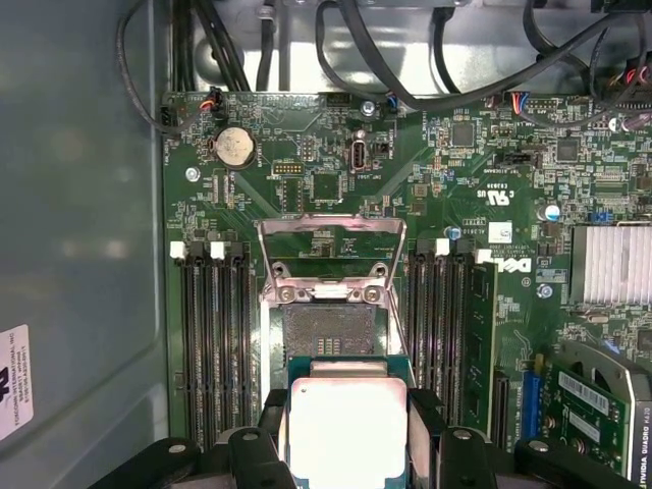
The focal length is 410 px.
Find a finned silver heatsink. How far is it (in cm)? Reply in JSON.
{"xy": [612, 255], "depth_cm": 21.6}
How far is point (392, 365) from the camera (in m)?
0.153
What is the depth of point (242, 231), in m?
0.225
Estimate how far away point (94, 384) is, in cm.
16.1
